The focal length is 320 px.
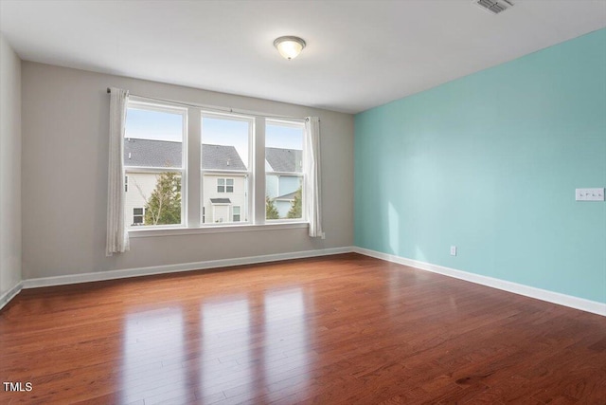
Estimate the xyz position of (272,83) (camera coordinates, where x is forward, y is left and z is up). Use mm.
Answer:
(4469, 435, 1673)

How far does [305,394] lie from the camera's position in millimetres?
1738

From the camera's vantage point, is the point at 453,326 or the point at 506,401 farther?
the point at 453,326

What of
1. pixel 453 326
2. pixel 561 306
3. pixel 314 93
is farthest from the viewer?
pixel 314 93

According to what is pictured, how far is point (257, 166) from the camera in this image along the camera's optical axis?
5.17m

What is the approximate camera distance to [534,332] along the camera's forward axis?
2.55 m

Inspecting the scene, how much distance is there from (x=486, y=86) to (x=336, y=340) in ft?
11.6

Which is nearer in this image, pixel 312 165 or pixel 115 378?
pixel 115 378

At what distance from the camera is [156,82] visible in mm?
4391

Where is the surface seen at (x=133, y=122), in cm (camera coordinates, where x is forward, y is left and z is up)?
(435, 233, 109)

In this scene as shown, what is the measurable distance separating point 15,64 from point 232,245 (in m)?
3.36

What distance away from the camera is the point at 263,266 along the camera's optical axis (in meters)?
4.91

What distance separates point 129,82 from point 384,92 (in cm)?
362

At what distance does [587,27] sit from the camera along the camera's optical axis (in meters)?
2.94

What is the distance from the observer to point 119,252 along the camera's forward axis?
4168mm

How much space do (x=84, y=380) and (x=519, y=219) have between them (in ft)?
13.7

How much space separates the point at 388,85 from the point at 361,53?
3.87 feet

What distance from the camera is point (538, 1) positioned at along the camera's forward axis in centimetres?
255

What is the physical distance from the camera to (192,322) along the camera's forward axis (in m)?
2.73

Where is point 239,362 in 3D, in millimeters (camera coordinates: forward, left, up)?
(2064, 417, -1045)

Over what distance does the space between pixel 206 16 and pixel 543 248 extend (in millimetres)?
4054

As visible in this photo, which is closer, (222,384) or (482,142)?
(222,384)

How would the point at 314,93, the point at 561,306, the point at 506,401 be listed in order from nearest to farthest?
1. the point at 506,401
2. the point at 561,306
3. the point at 314,93
